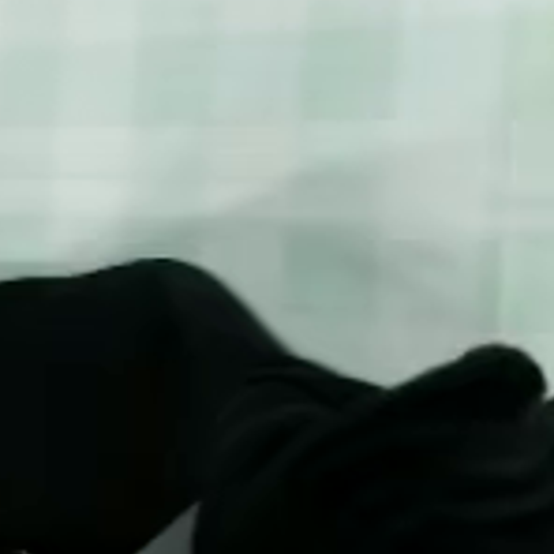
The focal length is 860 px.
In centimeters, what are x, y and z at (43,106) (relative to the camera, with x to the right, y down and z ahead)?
(-11.3, -8.2, 41.7)

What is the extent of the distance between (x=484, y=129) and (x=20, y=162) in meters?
0.218

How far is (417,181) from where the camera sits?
1.158 ft

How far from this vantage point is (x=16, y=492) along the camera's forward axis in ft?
1.188

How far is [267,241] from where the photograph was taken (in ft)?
1.219

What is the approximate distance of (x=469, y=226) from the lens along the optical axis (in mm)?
344

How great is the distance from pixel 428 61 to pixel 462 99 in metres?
0.022

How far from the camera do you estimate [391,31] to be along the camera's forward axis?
36.6cm

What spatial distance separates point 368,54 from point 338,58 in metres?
0.013

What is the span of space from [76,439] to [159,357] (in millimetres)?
51

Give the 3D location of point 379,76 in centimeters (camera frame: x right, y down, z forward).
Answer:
(4.2, -8.2, 36.5)

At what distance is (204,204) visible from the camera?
15.10 inches

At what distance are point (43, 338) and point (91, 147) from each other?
9.4 cm

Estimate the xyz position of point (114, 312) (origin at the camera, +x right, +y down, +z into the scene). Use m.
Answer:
(-0.072, 0.016, 0.374)

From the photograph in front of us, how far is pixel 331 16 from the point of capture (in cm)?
37.6

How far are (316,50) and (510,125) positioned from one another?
0.291 ft

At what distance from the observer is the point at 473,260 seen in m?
0.342

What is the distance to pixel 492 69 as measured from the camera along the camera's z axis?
350 millimetres
